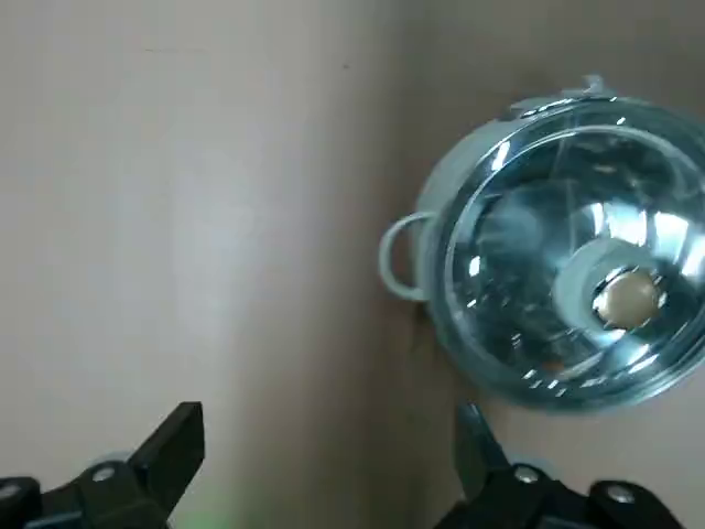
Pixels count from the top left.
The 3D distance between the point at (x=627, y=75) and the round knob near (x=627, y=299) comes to 267 mm.
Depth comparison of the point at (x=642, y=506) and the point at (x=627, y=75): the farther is the point at (x=627, y=75).
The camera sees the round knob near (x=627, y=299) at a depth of 254 mm.
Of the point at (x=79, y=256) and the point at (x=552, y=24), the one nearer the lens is the point at (x=552, y=24).
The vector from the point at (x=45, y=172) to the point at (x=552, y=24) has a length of 523 mm.
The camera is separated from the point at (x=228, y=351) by 487 mm.
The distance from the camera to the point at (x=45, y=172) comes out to 441 mm.
